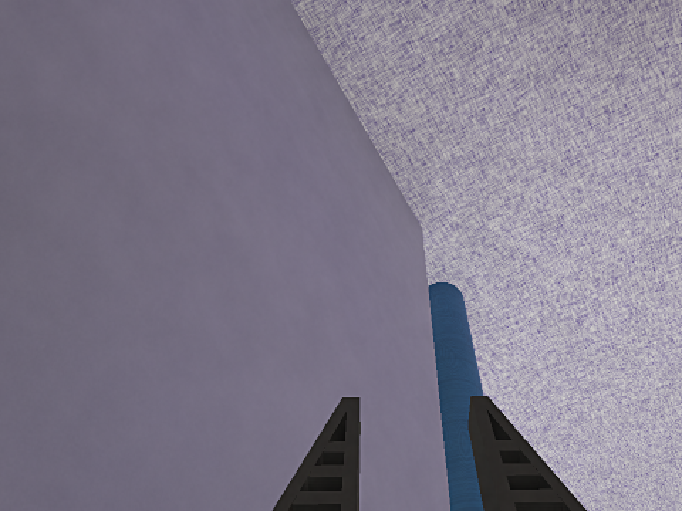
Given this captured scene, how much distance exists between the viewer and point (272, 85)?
58.5cm

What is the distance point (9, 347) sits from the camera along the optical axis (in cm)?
18.9

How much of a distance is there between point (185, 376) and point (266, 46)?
0.476 meters

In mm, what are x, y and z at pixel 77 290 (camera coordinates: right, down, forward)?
(-104, 14, 226)

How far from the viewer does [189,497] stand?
8.98 inches

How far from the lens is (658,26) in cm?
84.2

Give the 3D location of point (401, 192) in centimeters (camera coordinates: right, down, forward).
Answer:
(11.0, -11.5, 100.4)

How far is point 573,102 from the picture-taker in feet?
2.972

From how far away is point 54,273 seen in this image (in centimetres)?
22.0

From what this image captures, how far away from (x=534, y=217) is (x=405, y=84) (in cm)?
34.0

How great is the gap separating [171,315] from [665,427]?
1277 mm

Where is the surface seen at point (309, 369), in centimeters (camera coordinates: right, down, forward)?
(-2.1, 7.6, 37.0)

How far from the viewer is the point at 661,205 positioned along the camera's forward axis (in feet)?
3.183

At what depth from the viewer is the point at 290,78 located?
2.182 ft

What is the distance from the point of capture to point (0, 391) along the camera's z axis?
18.0 centimetres
